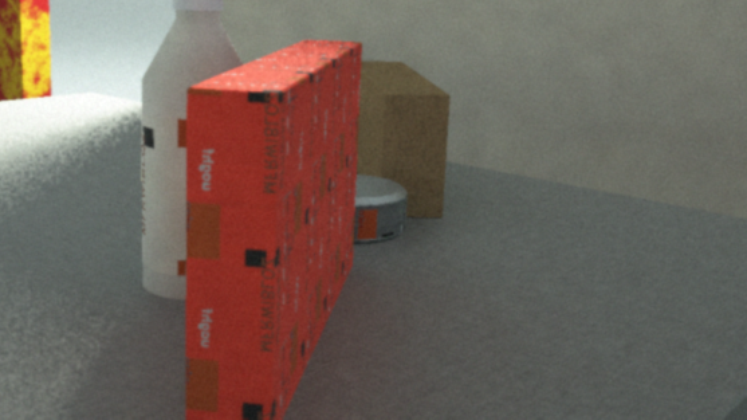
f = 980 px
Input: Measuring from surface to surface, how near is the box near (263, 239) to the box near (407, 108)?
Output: 131 mm
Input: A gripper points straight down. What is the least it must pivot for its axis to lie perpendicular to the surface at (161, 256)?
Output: 90 degrees
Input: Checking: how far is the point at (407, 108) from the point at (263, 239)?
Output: 391 mm
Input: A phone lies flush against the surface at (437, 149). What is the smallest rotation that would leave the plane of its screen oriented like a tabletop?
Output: 90 degrees
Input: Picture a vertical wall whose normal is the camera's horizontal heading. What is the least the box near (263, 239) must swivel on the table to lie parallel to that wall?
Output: 83 degrees
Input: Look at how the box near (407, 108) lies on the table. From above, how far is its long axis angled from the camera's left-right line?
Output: 83 degrees
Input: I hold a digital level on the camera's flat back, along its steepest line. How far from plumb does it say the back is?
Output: 14 degrees
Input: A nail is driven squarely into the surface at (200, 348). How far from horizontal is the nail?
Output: 0 degrees
